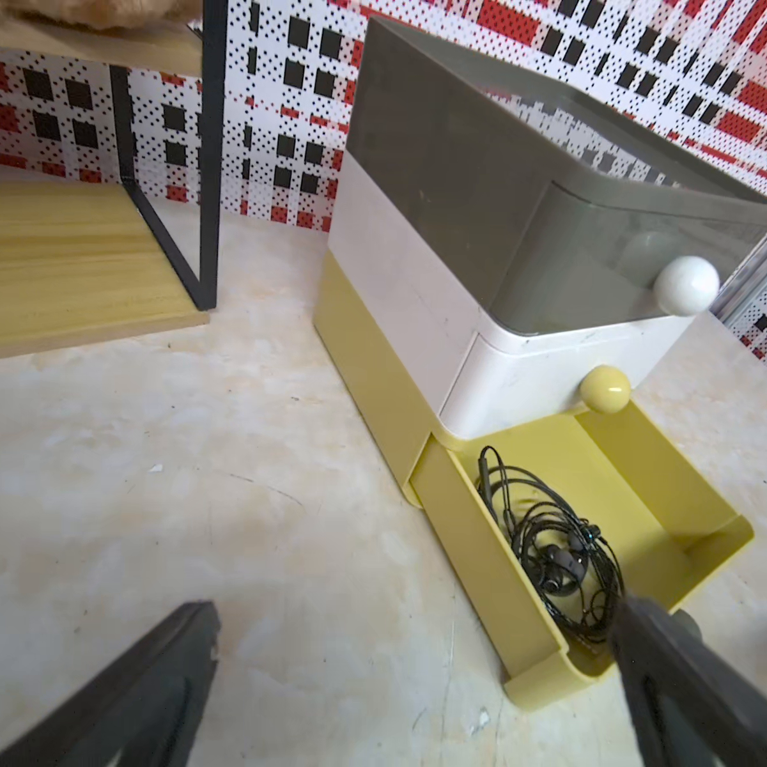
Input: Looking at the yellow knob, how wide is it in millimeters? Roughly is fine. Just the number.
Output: 28
